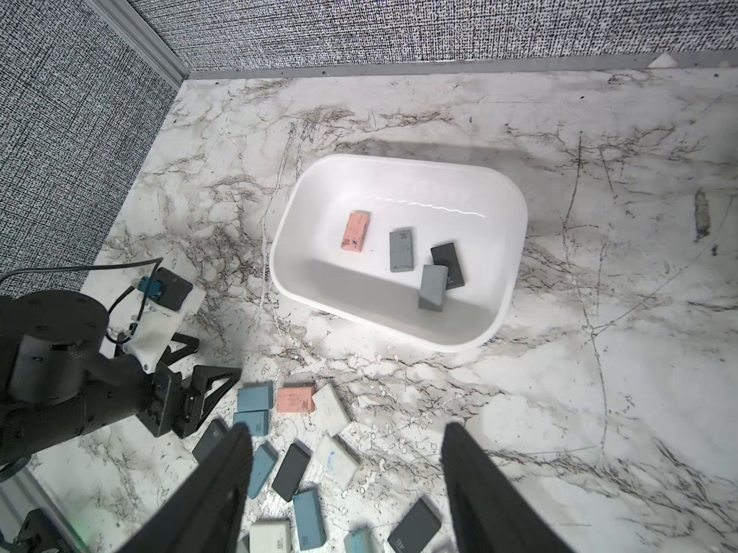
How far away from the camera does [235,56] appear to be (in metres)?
0.554

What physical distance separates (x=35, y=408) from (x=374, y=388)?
0.910 feet

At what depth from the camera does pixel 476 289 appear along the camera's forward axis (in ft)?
1.089

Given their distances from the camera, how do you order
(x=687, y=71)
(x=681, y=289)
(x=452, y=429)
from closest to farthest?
(x=452, y=429)
(x=681, y=289)
(x=687, y=71)

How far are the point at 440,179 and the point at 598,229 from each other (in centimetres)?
15.6

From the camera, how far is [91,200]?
0.571 m

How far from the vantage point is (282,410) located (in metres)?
0.352

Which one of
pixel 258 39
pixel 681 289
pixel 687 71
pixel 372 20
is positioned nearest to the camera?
pixel 681 289

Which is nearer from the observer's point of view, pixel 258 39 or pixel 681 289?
pixel 681 289

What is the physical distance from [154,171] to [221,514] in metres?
0.675

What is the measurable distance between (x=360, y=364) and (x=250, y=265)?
0.695ft

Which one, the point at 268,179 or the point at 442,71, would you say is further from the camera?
the point at 268,179

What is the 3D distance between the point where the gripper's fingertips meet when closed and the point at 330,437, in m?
0.260

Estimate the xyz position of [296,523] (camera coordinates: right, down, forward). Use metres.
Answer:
(-0.073, 0.231, 0.313)

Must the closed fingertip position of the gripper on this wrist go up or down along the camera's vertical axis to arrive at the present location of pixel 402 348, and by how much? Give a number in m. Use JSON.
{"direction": "down", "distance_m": 0.023}

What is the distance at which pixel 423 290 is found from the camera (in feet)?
1.098

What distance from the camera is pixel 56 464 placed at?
44.5cm

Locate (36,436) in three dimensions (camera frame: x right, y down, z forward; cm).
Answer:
(-24.4, 11.0, 21.3)

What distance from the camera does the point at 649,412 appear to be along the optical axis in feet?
0.878

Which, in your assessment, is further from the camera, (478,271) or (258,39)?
(258,39)

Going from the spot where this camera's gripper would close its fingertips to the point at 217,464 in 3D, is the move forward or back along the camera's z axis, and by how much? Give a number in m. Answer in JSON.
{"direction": "back", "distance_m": 0.021}

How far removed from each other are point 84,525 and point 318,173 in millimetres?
538

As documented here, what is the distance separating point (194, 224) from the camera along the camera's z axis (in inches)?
19.61

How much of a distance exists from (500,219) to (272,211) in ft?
1.011

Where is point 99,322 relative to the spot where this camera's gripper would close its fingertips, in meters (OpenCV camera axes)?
(-0.205, -0.015, 0.133)

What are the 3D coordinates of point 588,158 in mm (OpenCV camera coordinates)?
(227, -115, 336)

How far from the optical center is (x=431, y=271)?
13.09 inches
